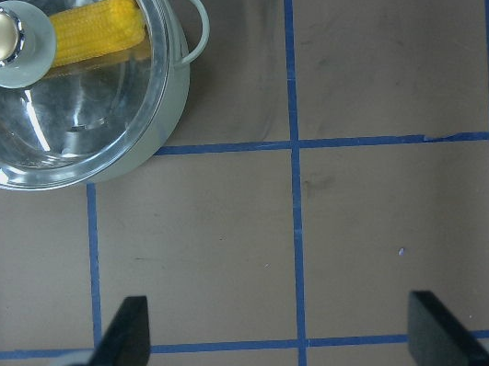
- tool tip to the corn at (103, 28) (cm): 33.4
